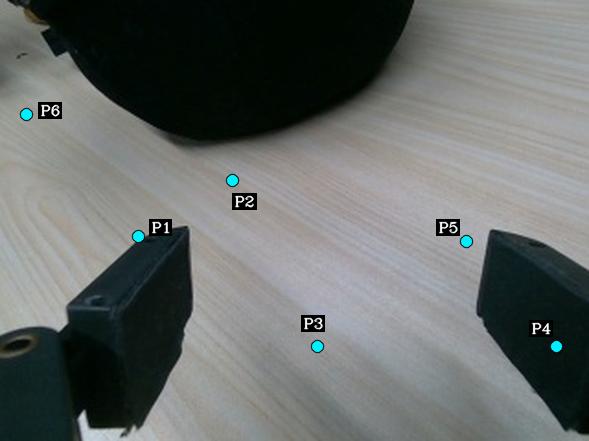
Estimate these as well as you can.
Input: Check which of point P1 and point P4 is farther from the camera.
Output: point P1
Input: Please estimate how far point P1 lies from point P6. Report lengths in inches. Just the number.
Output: 6.2
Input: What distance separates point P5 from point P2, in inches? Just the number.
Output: 4.0
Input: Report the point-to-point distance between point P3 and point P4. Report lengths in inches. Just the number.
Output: 2.8
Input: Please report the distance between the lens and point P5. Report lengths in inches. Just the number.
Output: 5.6
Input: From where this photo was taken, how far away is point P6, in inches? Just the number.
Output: 10.2
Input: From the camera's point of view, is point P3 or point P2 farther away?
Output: point P2
